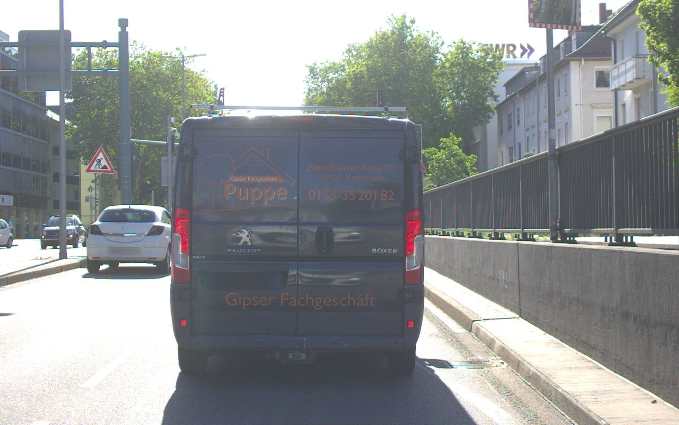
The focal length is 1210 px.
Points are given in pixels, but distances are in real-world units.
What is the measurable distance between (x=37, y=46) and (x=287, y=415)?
32.5 meters

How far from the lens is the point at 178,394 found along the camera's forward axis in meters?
9.51

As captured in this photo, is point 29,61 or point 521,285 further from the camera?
point 29,61

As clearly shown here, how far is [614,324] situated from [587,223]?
2701 mm

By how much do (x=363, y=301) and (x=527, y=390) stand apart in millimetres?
1583

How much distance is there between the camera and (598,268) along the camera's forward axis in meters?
9.99

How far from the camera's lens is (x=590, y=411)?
26.4 feet

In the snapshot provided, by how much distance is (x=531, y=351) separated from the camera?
36.0ft

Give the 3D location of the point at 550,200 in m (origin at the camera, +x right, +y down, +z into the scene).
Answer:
(2.49, -0.09, 14.17)

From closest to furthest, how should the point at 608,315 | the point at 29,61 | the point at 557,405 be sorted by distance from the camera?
the point at 557,405 < the point at 608,315 < the point at 29,61

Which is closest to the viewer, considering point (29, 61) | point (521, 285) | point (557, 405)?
point (557, 405)

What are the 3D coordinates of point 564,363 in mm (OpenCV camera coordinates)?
(1905, 1297, 10173)

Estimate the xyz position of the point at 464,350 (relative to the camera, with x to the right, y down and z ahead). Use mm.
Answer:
(1281, 1415, 12184)

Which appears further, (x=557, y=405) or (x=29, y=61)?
(x=29, y=61)

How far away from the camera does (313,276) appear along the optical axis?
936 centimetres

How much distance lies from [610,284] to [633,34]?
193 feet

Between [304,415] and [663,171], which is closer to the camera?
[304,415]

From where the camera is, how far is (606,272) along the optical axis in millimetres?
9669

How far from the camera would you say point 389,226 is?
932 centimetres

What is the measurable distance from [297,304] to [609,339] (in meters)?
2.54

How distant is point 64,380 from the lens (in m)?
10.2

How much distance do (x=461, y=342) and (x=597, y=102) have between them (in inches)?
2712

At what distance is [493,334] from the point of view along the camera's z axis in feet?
41.2
